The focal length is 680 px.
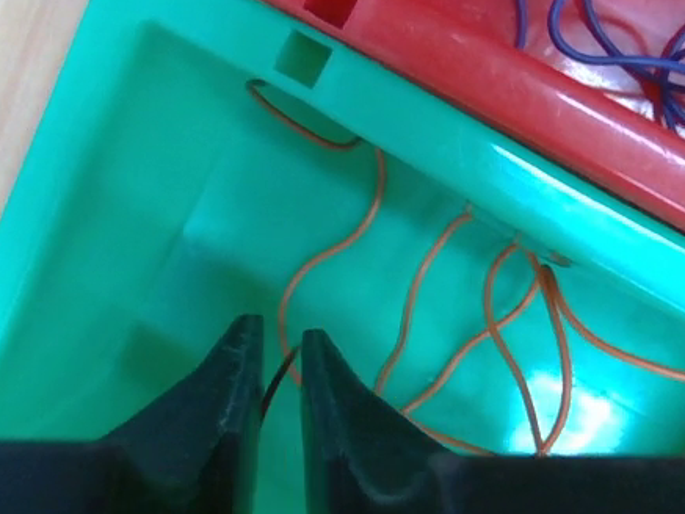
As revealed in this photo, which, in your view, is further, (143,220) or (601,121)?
(143,220)

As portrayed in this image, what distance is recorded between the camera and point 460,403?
0.610ft

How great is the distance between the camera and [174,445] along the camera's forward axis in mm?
78

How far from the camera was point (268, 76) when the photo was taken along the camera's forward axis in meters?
0.10

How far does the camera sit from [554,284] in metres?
0.18

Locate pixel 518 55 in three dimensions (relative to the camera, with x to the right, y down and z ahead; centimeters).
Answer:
(2.4, -2.8, 9.7)

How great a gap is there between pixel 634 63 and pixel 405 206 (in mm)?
61

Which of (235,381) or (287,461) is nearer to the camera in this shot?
(235,381)

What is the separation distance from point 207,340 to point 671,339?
121 mm

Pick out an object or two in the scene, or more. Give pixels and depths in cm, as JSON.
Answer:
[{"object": "green bin", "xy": [61, 184], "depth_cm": 10.8}, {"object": "red bin", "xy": [483, 58], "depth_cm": 9.6}]

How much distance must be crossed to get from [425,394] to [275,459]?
4.7 cm

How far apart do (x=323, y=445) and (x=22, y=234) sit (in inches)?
2.53

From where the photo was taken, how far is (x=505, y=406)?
185mm

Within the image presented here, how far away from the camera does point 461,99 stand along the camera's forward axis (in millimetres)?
98

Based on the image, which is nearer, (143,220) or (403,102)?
(403,102)

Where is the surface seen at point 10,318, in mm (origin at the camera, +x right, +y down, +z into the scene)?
(-58, 11, 113)

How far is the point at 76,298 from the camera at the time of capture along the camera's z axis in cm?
13.5

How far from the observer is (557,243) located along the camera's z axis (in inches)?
3.98
